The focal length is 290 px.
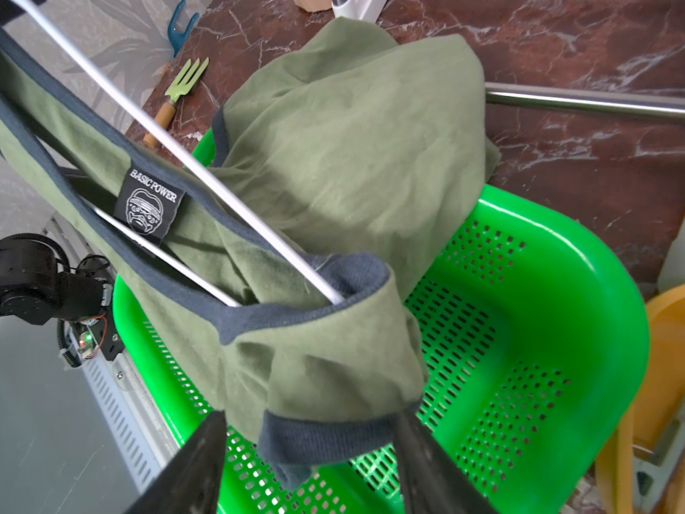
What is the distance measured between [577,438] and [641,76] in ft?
0.98

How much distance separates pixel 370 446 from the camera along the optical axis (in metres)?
0.10

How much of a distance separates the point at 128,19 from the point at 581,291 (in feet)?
2.65

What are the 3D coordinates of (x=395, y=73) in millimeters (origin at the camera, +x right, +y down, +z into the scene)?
(42, -139, 244)

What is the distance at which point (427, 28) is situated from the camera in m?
0.37

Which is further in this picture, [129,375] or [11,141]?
[129,375]

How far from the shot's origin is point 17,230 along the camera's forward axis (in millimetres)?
525

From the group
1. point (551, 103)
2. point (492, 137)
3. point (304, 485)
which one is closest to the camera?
point (304, 485)

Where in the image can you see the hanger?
[191, 159]

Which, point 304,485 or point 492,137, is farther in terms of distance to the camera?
point 492,137

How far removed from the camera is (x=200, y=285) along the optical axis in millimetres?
143

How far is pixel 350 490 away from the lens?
0.783ft

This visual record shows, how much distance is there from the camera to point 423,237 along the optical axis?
18.2 centimetres

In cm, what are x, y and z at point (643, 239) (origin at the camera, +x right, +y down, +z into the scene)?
(22.4, -1.2, 24.6)

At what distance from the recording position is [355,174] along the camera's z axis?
0.19 m

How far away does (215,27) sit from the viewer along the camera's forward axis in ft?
1.79

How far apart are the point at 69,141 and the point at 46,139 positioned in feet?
0.06

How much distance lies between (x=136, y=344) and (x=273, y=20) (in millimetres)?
519
